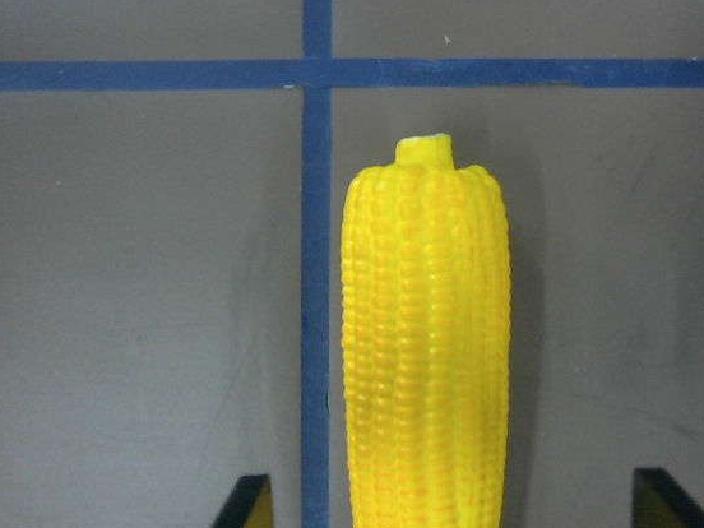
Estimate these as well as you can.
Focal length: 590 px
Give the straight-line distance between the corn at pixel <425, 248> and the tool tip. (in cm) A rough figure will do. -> 6 cm
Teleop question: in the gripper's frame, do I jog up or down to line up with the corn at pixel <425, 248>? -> up
